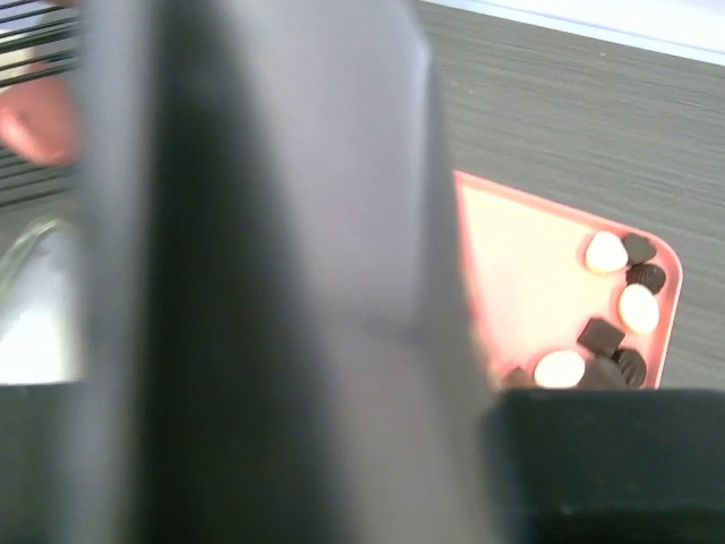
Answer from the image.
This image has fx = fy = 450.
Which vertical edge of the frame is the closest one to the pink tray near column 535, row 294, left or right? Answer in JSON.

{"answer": "right"}

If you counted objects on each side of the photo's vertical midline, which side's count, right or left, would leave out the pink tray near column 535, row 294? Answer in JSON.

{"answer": "left"}

